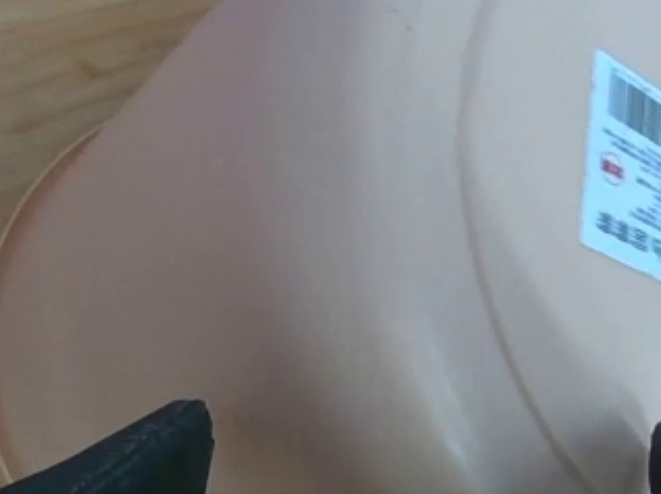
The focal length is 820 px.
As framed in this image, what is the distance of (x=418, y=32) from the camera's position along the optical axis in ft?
0.462

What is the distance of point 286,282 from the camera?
0.136m

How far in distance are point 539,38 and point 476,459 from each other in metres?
0.080

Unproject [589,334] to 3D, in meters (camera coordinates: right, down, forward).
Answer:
(0.047, 0.016, 0.144)

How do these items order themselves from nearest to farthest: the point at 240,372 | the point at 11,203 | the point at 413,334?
the point at 413,334, the point at 240,372, the point at 11,203

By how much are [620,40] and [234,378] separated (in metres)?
0.103

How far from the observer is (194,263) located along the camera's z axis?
0.159 meters

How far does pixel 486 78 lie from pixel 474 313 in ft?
0.141

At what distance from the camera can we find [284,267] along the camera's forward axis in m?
0.136

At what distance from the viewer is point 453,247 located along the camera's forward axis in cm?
13.4

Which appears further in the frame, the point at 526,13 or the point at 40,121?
the point at 40,121

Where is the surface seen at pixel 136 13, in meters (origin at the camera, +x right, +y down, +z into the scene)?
(-0.086, -0.104, 0.391)

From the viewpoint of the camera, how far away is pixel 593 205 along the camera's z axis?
0.152m

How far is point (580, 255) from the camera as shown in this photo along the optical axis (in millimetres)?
147

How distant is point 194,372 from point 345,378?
0.044 m

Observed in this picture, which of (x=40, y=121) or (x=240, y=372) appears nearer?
(x=240, y=372)

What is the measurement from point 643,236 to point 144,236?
0.342 ft

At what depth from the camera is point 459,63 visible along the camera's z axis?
143mm

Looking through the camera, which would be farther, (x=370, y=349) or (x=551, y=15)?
(x=551, y=15)

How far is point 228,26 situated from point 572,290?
0.272 feet

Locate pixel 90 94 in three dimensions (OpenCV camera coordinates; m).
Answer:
(-0.101, -0.064, 0.371)

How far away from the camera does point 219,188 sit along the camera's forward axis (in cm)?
15.1

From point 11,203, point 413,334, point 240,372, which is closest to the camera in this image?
point 413,334
